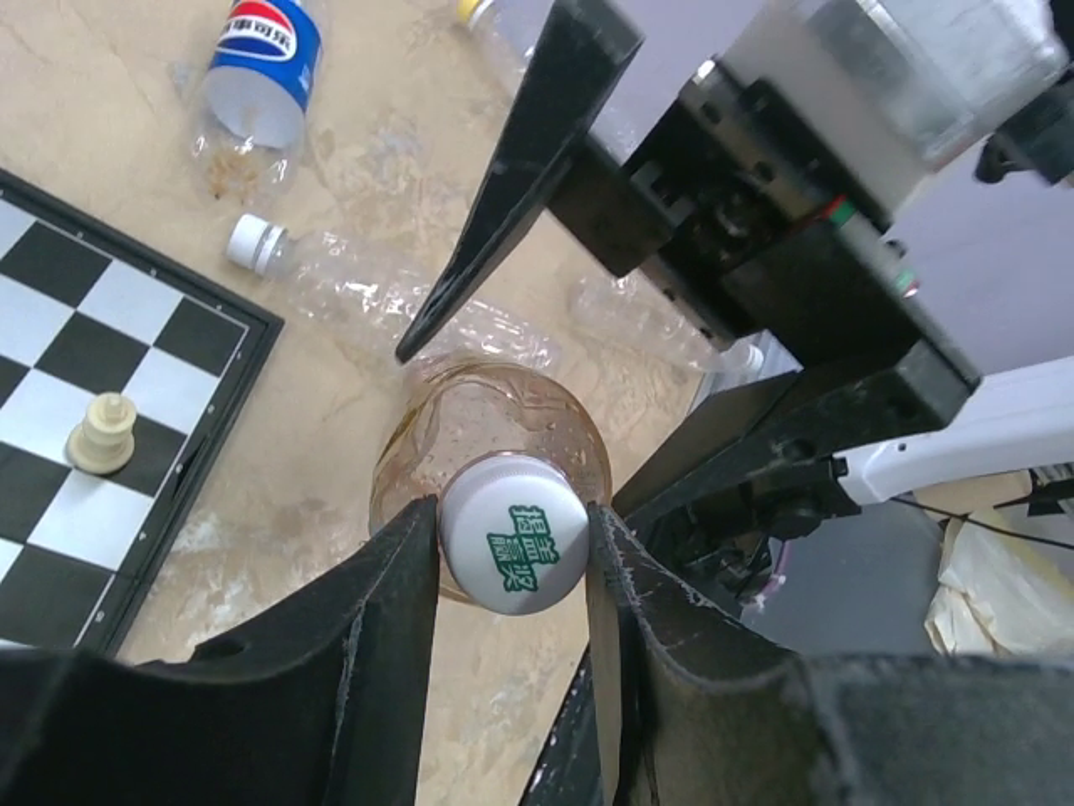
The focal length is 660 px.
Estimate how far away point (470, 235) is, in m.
0.193
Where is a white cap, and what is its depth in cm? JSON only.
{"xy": [512, 516], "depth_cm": 12.9}
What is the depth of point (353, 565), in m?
0.103
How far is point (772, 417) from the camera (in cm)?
19.1
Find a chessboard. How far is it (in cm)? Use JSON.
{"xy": [103, 314], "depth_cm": 32.0}
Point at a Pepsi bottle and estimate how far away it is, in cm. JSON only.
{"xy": [252, 101], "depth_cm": 38.5}
